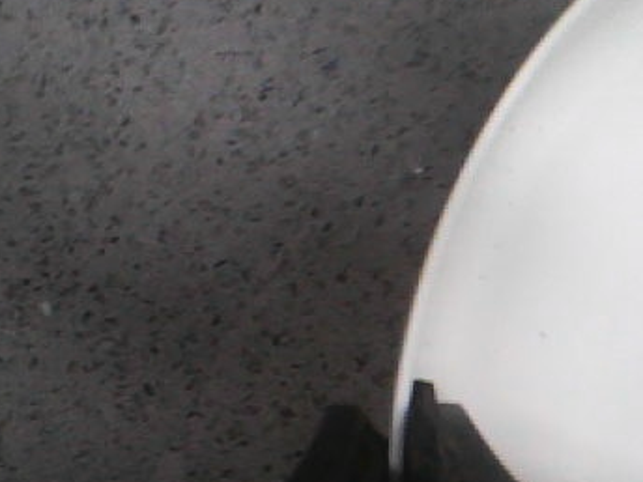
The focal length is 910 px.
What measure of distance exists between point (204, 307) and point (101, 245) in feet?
0.089

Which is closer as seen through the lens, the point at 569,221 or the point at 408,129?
the point at 569,221

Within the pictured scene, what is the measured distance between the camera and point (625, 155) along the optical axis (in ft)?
0.522

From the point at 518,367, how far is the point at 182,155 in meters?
0.106

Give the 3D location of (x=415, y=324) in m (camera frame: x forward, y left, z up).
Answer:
(0.146, -0.015, -0.013)

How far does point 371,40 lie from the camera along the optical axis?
24.2cm

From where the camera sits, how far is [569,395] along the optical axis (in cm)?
15.5

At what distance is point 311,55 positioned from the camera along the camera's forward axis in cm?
23.7

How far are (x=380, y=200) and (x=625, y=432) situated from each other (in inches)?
3.74

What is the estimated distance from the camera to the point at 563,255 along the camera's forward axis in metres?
0.156

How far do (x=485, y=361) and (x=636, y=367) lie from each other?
3.0 cm

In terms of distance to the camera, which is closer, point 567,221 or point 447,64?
point 567,221

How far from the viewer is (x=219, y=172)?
22.5 centimetres

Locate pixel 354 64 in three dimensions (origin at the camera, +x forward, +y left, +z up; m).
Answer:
(0.239, -0.009, 0.046)

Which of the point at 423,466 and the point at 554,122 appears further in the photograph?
the point at 554,122

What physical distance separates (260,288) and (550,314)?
0.279 ft

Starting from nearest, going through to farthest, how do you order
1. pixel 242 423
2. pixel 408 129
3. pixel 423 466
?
pixel 423 466 < pixel 242 423 < pixel 408 129

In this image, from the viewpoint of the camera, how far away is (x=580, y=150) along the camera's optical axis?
0.157m

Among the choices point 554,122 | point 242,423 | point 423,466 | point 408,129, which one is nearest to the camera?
point 423,466

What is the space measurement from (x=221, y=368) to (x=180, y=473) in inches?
0.98

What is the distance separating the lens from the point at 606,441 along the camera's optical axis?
15.7 centimetres

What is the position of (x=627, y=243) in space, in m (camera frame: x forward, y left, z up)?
(0.159, -0.054, 0.000)

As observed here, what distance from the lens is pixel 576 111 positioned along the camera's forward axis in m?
0.157
